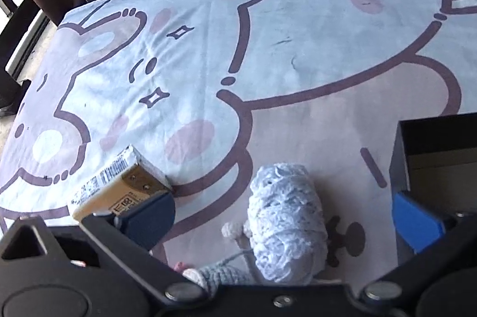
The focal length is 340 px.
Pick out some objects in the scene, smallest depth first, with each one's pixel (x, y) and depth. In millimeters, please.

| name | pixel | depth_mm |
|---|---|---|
| white yarn ball | [289, 235] | 192 |
| white yarn ball | [231, 230] | 226 |

